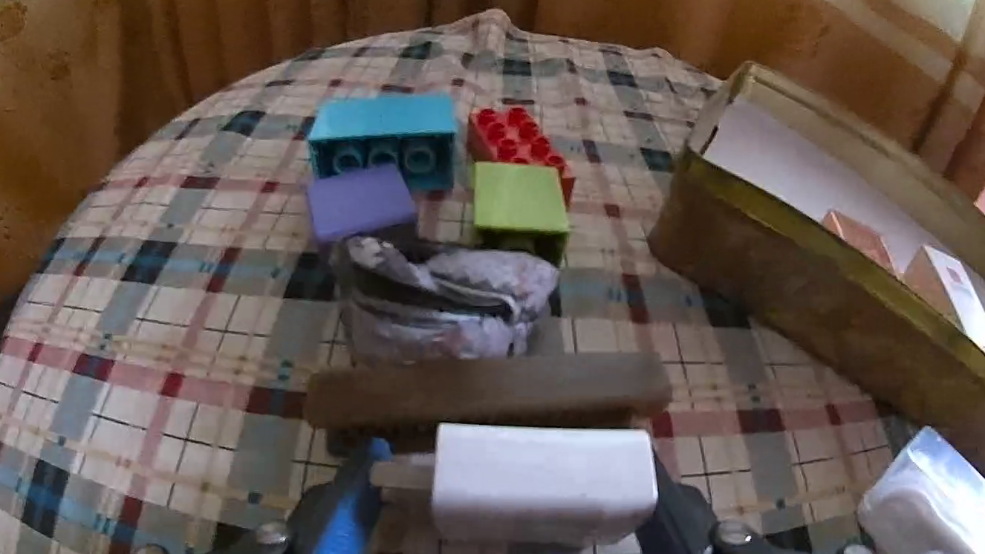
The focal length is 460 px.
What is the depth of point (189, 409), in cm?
12.0
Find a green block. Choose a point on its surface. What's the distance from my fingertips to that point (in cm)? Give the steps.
Where the fingertips would meet: pixel (501, 447), depth ≈ 13.1 cm
Green block: pixel (521, 210), depth ≈ 14.8 cm
Forward = object depth − fingertip depth = 14.8 − 13.1 = 1.7 cm
Right of the fingertips ≈ 0.7 cm
Down from the fingertips ≈ -7.4 cm
Distance = √(forward² + right² + down²) = √(1.7² + 0.7² + (-7.4)²) = 7.6 cm
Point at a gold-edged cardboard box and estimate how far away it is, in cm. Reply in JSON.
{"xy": [723, 230], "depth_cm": 15.6}
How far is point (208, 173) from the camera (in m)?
0.186
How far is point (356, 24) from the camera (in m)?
0.553
